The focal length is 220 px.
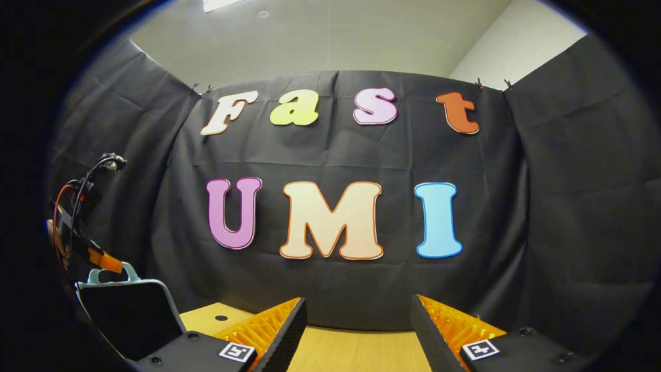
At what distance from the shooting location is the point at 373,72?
939mm

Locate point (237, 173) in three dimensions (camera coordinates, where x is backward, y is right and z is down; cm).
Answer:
(-80.6, -38.6, -6.7)

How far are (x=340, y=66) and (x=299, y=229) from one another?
2.235 meters

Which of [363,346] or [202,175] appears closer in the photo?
[363,346]

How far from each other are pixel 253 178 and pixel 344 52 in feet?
6.517

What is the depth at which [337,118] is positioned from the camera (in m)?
0.859

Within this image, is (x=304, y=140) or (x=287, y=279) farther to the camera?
(x=304, y=140)

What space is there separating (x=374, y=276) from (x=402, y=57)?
7.826 ft

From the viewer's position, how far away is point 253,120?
90.7 centimetres

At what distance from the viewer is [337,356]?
0.423m

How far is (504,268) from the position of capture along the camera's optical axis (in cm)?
56.9

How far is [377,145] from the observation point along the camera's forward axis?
31.41 inches

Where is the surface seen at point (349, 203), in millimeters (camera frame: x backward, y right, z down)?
(-719, 65, 68)

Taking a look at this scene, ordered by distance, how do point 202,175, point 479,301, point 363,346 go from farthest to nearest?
point 202,175 → point 479,301 → point 363,346

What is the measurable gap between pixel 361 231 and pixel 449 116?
0.700 m

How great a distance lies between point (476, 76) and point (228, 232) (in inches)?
88.68

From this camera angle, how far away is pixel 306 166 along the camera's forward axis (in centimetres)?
78.4

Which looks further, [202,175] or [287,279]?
[202,175]

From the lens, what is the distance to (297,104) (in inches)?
35.72

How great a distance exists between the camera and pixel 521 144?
688 millimetres

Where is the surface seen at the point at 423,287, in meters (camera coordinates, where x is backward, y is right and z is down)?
(-0.581, 0.309, 0.391)

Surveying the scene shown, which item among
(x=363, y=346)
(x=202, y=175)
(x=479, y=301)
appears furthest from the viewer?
(x=202, y=175)

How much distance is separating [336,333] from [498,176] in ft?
3.148
